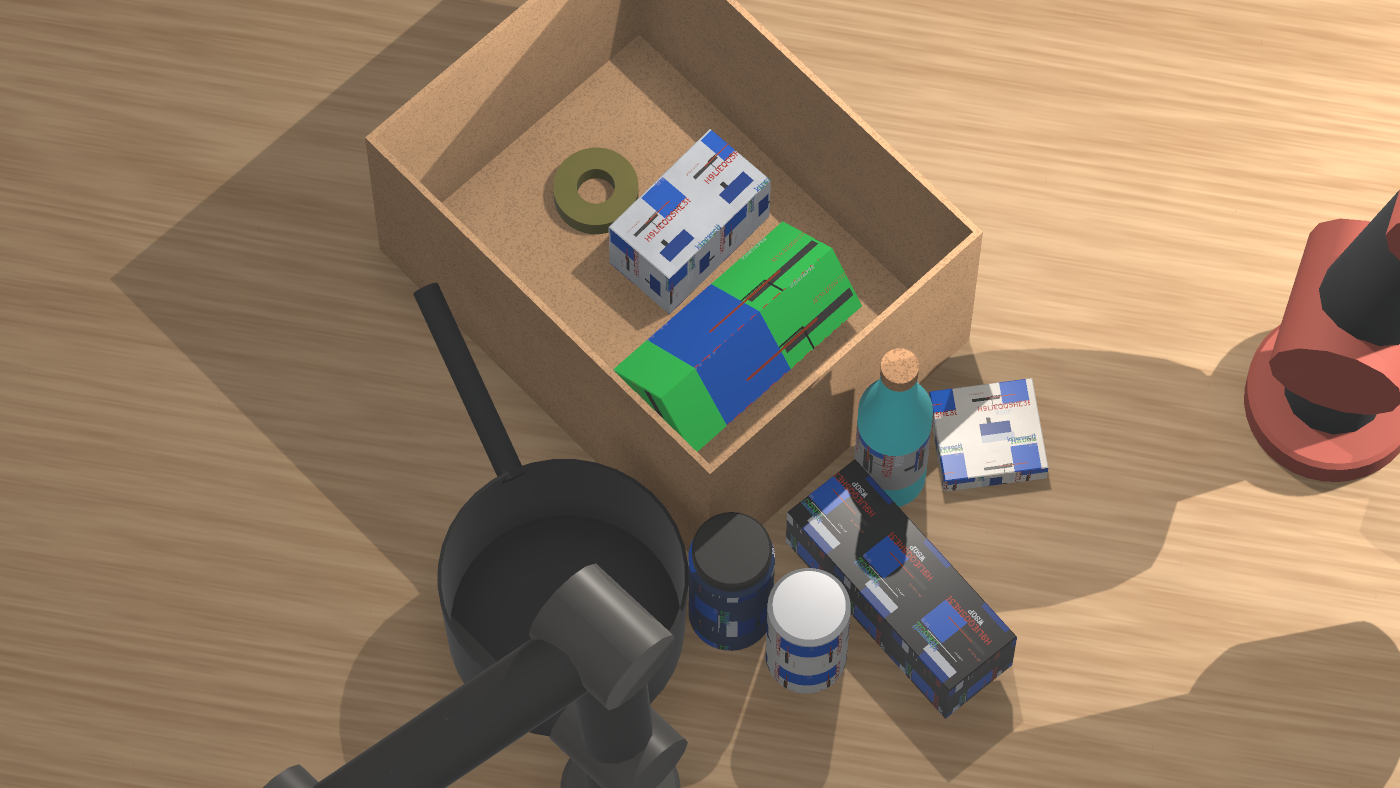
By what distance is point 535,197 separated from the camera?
4.437 m

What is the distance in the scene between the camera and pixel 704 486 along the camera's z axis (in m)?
4.145

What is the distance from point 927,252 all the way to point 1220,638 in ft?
1.296

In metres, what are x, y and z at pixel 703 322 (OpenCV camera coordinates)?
(0.003, -0.059, 4.313)

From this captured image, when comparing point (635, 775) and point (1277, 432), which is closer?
point (635, 775)

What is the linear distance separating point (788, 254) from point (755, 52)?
0.557 ft

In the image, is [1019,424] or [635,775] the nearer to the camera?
[635,775]

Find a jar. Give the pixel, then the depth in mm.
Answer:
(730, 581), 4150 mm

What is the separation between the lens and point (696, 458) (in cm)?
411.4

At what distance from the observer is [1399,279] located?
402.2 cm

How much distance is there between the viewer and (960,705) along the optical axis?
4.264 metres

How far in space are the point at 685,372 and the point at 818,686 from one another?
27.6 centimetres

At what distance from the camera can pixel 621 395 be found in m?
4.152

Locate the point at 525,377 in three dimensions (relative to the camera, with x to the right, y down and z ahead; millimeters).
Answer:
(-144, -14, 4340)

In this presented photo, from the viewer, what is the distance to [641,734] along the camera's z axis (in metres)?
4.021

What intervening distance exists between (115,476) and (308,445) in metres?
0.161

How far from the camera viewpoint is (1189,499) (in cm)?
433.8
